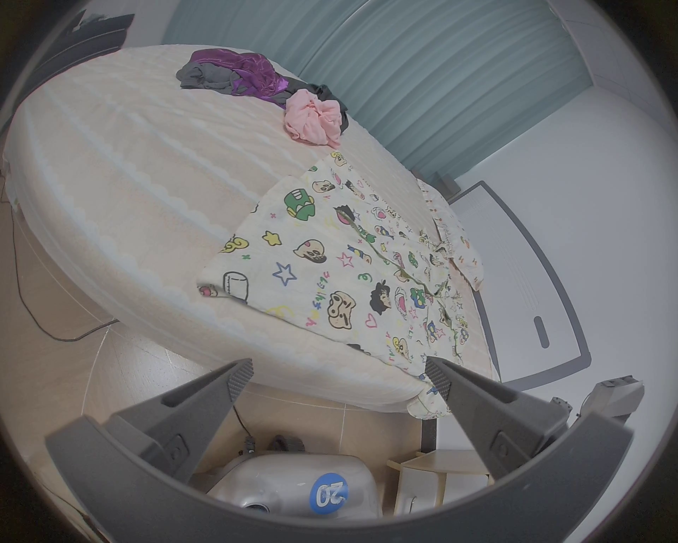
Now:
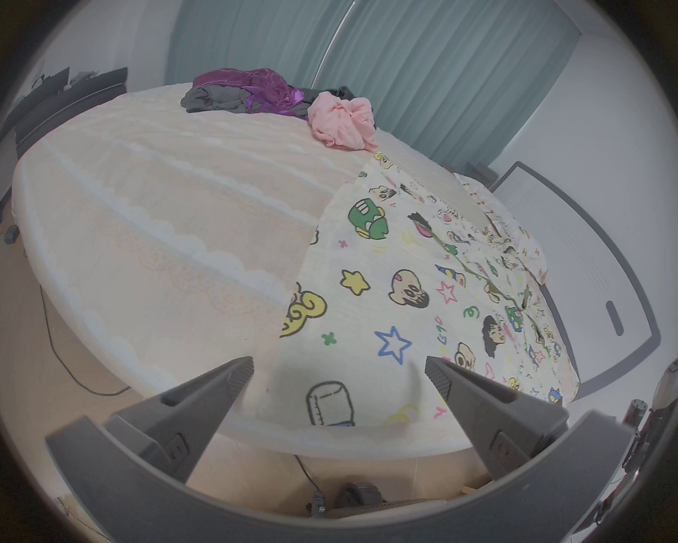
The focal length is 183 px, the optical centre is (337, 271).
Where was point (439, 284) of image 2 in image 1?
[340, 254]
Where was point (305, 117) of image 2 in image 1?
[283, 105]
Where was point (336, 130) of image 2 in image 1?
[302, 126]
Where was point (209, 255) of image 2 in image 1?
[189, 211]
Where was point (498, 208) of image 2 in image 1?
[447, 217]
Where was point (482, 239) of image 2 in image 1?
[413, 237]
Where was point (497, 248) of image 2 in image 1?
[428, 247]
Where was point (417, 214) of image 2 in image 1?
[346, 207]
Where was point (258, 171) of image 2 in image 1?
[229, 157]
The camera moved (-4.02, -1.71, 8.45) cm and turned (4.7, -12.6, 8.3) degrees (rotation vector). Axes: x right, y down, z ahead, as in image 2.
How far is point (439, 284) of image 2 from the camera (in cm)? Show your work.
In image 1: (340, 254)
Lens distortion: too large to triangulate
Depth ≈ 16.9 cm
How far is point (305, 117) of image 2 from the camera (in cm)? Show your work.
In image 1: (283, 105)
Lens distortion: too large to triangulate
Depth ≈ 40.2 cm
